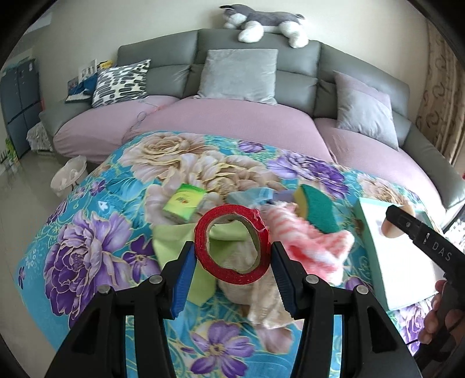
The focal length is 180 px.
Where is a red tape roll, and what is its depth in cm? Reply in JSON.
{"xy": [249, 217], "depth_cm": 12.4}
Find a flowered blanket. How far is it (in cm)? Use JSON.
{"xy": [96, 240], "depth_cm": 22.3}
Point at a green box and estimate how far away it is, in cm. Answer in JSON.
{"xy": [181, 206], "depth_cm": 26.5}
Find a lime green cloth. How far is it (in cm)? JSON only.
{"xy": [170, 239], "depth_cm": 20.3}
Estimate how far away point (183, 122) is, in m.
0.553
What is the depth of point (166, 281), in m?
0.072
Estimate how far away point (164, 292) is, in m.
0.068
